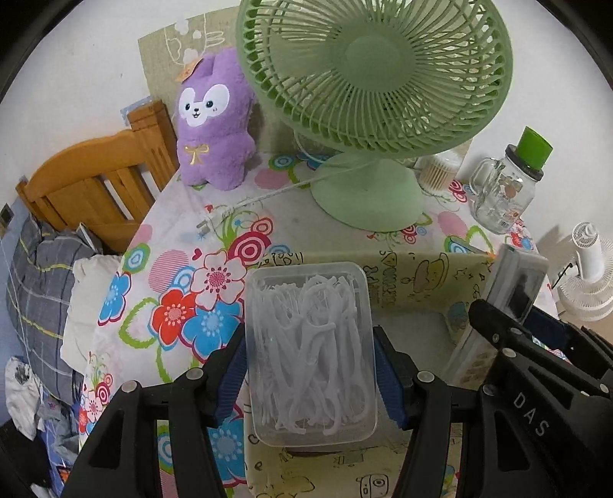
Question: Which has more distance from the camera: the spot at pixel (406, 179) or the floss-pick box @ (311, 345)?
Answer: The spot at pixel (406, 179)

Question: What is the distance between the camera and the spot at pixel (309, 407)? No need to be exact.
Answer: 9 cm

Question: I want to know how far the spot at pixel (188, 231) is from the camera. No need to be exact.
Answer: 29 cm

Question: I need the actual distance from the floss-pick box @ (311, 345) to the spot at pixel (209, 275), not the on-screen one. No need to be exact.
Answer: 20 cm

Question: Next: depth of the spot at pixel (156, 149) minus depth of the spot at pixel (303, 323). No need to be exact.
Answer: 23 cm

Question: hey which is further back, the spot at pixel (355, 149) or the spot at pixel (209, 275)
Answer: The spot at pixel (209, 275)

Question: How far apart are the spot at pixel (406, 179) and the spot at pixel (355, 149) in real space, point to point? No need to be exact.
Answer: 17 cm

